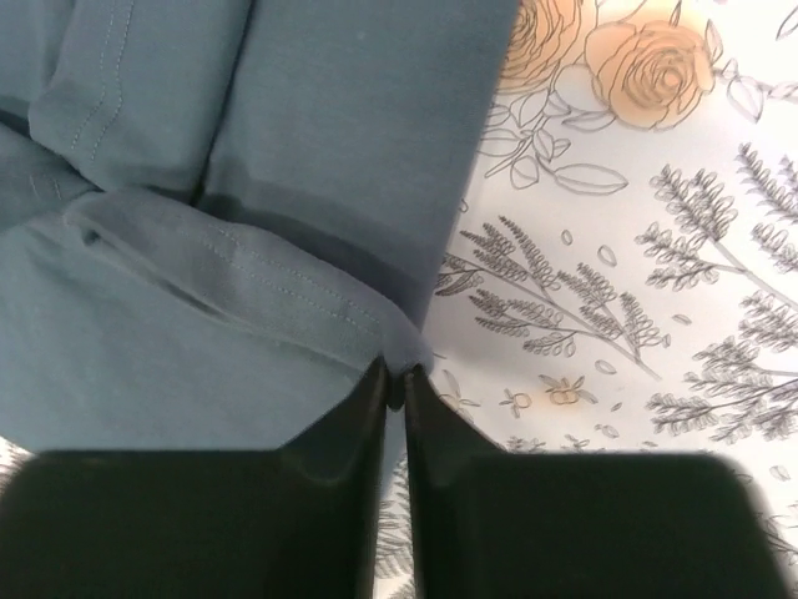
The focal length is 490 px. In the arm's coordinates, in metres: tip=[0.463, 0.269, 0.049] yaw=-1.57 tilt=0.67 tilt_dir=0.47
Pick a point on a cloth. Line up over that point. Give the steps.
Cloth: at (167, 325)
Spot straight below the gripper: (424, 335)
Gap right in the picture: about -0.102 m
Gap up in the picture: about -0.003 m
Picture right, in the arm's axes = (cos(yaw), sin(yaw)) = (cos(-1.57), sin(-1.57)) = (0.001, -1.000)
Picture up, in the arm's axes = (-sin(yaw), cos(yaw)) = (1.000, 0.001)
Move = gap right * picture right + gap up * picture up = -0.102 * (0.001, -1.000) + (-0.003) * (1.000, 0.001) = (-0.003, 0.102) m
Target = tip + move = (0.463, 0.269) + (-0.003, 0.102) = (0.460, 0.371) m
Distance to move = sqrt((-0.003)^2 + 0.102^2) = 0.102 m
Lined up before moving (within 0.02 m)? 0.102 >= 0.02, so no
